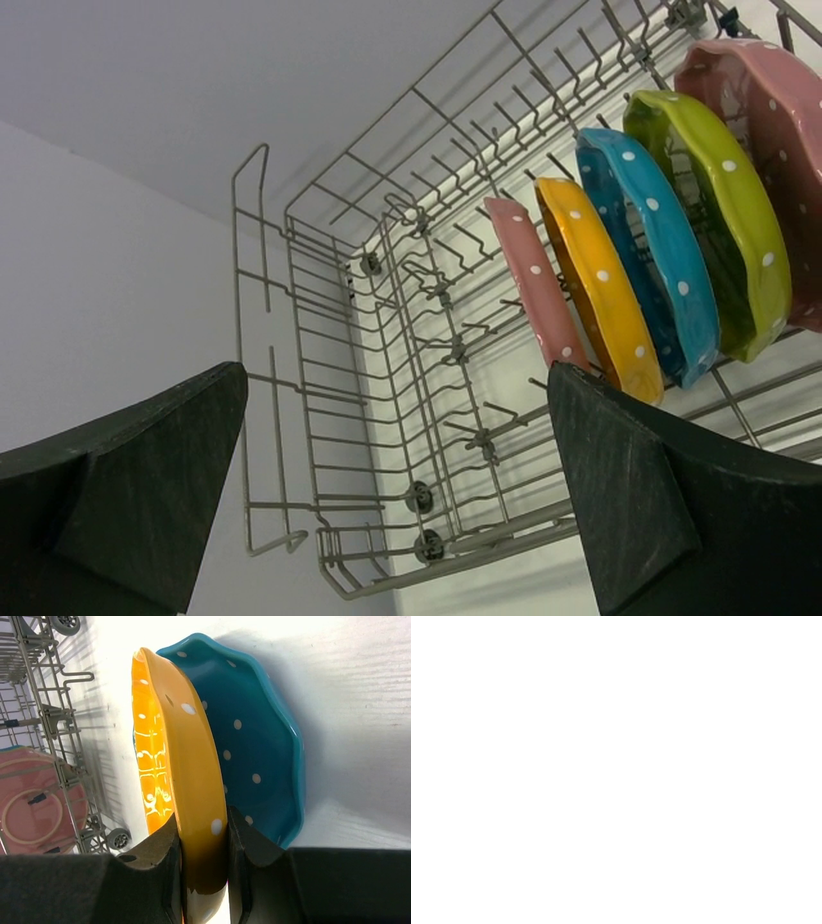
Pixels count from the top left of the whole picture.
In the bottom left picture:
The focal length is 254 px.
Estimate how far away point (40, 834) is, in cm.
36.9
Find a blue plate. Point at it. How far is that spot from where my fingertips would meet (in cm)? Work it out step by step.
Where the fingertips would meet: pixel (205, 811), depth: about 14.9 cm
Blue plate: pixel (263, 744), depth: about 16.7 cm
Ahead = object depth - fingertip depth = 16.7 - 14.9 = 1.8 cm
Right of the fingertips: about 3.8 cm
Down from the fingertips: about -4.1 cm
Total distance = sqrt(ahead^2 + right^2 + down^2) = sqrt(1.8^2 + 3.8^2 + (-4.1)^2) = 5.9 cm
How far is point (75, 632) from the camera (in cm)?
33.5
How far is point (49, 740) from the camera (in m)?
0.33
